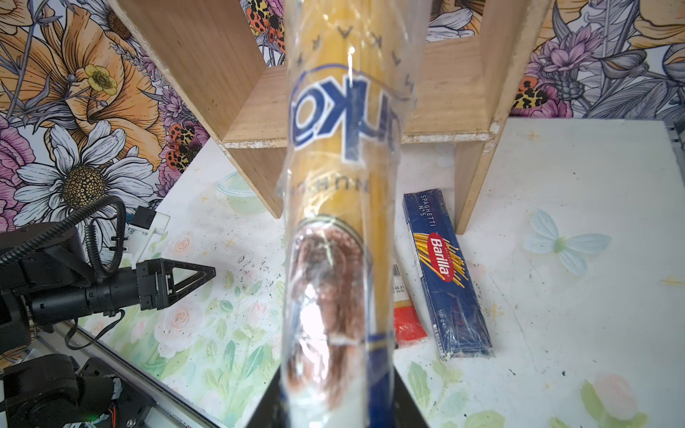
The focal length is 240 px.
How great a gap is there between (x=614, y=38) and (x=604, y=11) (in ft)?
0.165

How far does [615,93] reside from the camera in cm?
46.2

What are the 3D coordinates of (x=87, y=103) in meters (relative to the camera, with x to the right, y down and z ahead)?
(-0.600, -0.281, 0.580)

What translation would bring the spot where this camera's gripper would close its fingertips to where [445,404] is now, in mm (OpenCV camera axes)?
(150, 177, 233)

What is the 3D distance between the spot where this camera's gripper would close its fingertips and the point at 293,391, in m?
0.045

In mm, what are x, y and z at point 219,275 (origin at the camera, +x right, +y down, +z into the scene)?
(-254, 99, 524)

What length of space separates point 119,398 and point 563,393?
0.702 meters

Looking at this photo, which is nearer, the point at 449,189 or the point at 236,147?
the point at 236,147

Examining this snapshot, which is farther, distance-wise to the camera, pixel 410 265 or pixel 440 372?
pixel 410 265

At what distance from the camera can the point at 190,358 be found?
0.450 metres

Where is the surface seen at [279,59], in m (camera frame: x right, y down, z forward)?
(-0.156, -0.430, 0.656)

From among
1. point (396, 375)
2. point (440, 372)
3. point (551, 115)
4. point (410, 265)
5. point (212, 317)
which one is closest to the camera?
point (396, 375)

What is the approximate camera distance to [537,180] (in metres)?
0.450

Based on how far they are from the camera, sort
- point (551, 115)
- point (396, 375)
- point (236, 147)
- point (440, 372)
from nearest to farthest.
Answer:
point (396, 375) → point (440, 372) → point (236, 147) → point (551, 115)

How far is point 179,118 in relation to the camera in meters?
0.777

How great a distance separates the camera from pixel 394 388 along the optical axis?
7.0 cm

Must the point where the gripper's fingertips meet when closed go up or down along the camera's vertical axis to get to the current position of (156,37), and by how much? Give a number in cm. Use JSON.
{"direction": "up", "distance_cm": 25.9}

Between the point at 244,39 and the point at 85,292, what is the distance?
43.6 centimetres

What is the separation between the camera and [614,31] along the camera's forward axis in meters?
0.399

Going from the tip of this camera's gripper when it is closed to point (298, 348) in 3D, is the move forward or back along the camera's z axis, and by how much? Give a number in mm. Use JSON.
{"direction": "back", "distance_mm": 40}

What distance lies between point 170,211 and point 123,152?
19.7cm

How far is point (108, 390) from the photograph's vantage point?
0.418 metres

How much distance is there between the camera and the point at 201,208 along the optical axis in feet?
2.117

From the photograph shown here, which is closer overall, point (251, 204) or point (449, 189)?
point (449, 189)

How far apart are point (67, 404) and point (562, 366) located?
2.309 ft

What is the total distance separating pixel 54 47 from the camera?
52.1cm

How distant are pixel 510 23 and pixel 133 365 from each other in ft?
2.445
